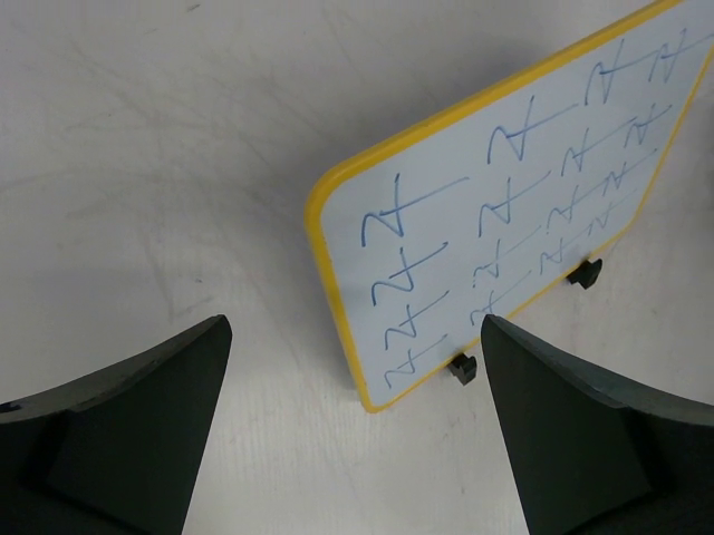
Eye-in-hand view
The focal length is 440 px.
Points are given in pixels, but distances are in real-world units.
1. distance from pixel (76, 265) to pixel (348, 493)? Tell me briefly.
Just about 0.250m.
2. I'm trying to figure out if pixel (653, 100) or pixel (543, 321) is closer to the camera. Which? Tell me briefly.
Pixel (653, 100), I think.
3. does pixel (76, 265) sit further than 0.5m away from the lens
no
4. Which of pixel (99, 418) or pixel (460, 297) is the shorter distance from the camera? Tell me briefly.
Pixel (99, 418), it seems.
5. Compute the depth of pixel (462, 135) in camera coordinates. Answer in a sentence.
It's roughly 0.190m from the lens.
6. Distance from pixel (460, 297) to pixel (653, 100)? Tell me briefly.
Around 0.175m, point to point.
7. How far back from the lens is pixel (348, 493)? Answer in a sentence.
Pixel (348, 493) sits about 0.335m away.
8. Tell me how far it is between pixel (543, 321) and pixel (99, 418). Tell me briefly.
Roughly 0.382m in a straight line.
